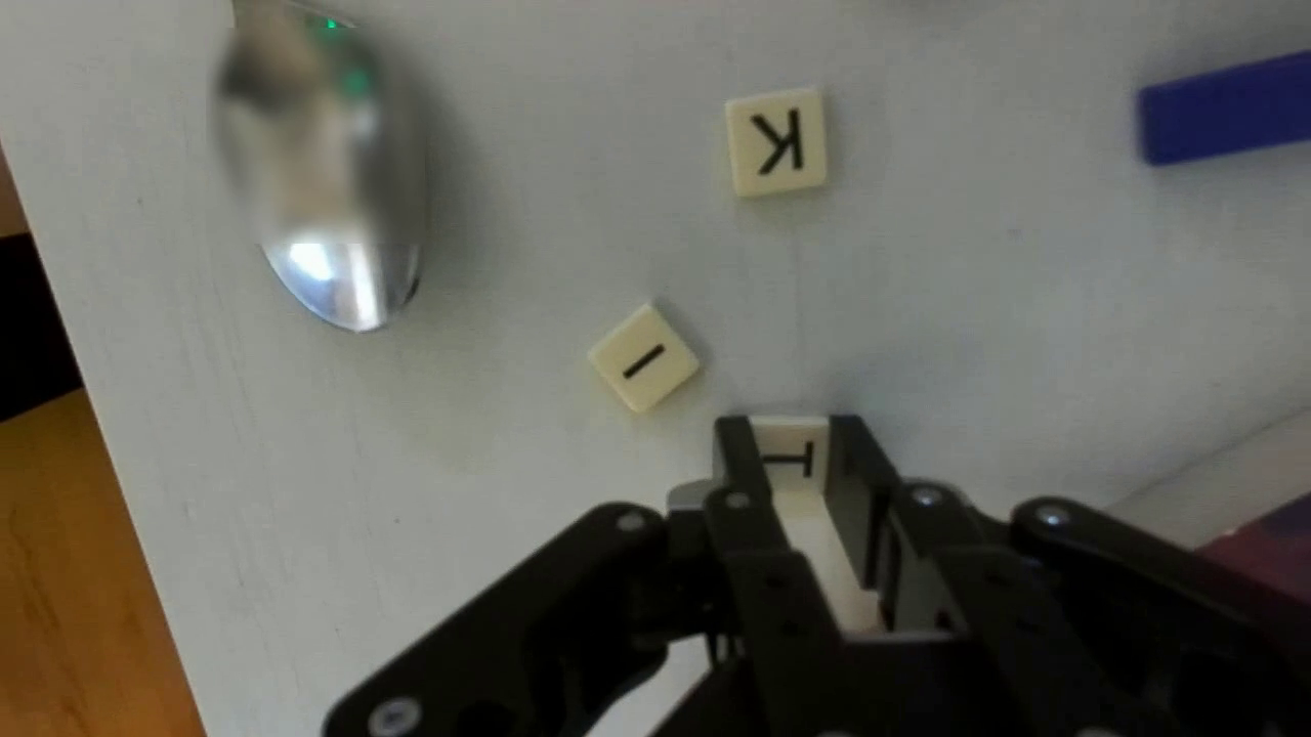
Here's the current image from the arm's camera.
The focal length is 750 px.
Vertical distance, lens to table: 157mm
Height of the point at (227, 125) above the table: 18mm
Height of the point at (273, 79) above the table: 18mm
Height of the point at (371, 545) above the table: 0mm
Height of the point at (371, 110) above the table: 18mm
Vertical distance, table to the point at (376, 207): 22mm
